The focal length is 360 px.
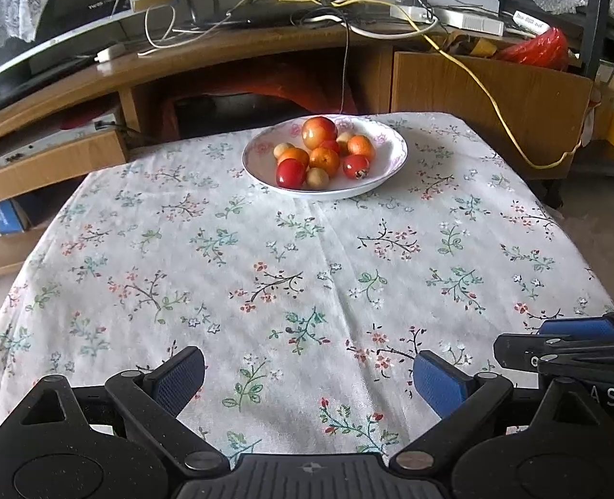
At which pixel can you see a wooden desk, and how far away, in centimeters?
(225, 55), 43.3 centimeters

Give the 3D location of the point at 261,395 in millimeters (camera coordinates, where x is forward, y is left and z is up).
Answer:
(212, 29, -92)

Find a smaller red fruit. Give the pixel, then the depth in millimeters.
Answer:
(356, 166), 357 millimeters

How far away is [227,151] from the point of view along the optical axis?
465 mm

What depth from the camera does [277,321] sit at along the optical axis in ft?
0.839

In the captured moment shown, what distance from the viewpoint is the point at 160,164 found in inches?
17.88

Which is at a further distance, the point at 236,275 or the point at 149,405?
the point at 236,275

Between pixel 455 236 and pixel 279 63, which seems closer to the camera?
pixel 455 236

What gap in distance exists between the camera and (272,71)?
55.2cm

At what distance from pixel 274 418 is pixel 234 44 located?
452mm

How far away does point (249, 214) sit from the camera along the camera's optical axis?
1.153 ft

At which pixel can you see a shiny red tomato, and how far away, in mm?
(291, 173), 341 mm

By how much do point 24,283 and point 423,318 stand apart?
1.214 feet

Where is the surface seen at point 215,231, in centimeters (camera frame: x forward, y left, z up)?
(33.5, 8.7, 1.7)

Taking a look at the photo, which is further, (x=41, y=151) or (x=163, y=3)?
(x=163, y=3)

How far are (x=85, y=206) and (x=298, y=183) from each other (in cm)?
26.8

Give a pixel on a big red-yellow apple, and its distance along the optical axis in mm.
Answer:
(319,132), 396 mm

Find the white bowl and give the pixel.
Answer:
(389, 166)

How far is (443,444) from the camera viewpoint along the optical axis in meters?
0.062

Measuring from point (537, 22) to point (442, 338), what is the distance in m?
0.737

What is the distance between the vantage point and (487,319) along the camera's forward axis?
23.8 centimetres

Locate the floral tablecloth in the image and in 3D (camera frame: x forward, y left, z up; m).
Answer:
(292, 255), at (0.307, 0.012, -0.005)

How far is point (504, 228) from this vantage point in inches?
12.06
